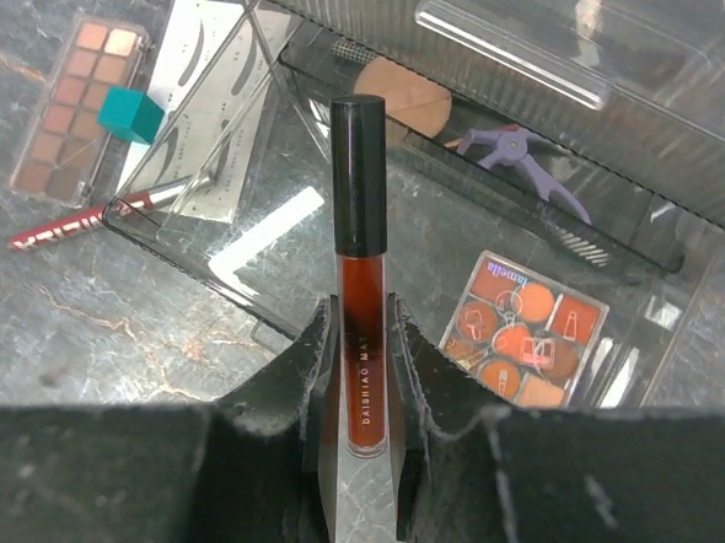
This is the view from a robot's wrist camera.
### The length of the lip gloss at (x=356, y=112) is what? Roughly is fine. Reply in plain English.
9 centimetres, roughly.

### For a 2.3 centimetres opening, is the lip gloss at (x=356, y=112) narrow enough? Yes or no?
Yes.

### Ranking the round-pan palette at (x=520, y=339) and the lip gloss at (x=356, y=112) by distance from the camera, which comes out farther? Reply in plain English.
The more distant is the round-pan palette.

